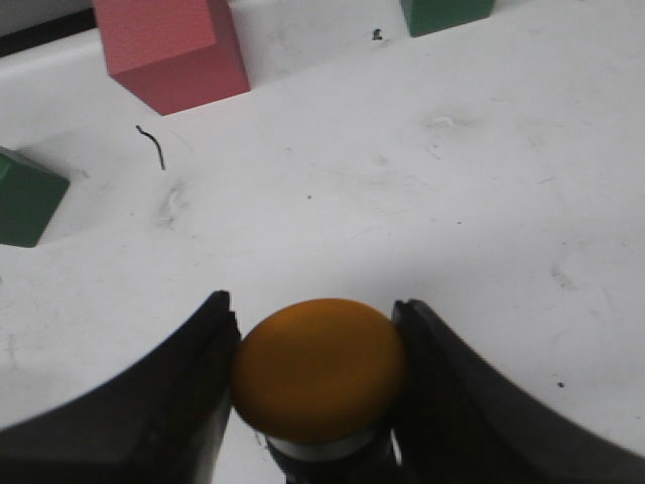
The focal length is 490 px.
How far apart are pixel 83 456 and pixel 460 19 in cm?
28.7

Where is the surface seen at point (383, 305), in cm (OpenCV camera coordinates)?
(3.3, 4.7, 27.0)

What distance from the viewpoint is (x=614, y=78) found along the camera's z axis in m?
0.28

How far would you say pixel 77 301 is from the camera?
0.29 m

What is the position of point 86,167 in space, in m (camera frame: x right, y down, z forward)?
(-0.147, -0.032, 0.308)

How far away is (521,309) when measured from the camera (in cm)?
26.1

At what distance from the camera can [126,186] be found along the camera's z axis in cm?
30.3

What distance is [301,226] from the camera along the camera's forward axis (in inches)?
11.18

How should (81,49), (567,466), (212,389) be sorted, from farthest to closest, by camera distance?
(81,49) → (212,389) → (567,466)

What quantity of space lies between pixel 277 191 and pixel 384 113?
77mm

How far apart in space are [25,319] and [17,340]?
0.01m

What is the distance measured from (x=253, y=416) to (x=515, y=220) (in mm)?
214

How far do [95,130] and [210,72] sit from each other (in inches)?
3.74

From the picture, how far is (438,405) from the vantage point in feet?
0.29

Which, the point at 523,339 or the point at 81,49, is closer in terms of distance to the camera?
the point at 523,339

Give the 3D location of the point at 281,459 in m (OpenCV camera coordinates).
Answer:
(-0.008, 0.047, 0.099)

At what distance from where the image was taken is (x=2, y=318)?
298 mm

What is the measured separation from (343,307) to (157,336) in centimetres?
20.2

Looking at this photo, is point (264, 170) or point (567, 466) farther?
point (264, 170)

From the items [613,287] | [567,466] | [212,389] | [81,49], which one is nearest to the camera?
[567,466]

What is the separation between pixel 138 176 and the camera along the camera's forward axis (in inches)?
11.92

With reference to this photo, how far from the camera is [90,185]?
0.31 metres

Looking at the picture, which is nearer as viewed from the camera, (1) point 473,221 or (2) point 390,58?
(1) point 473,221
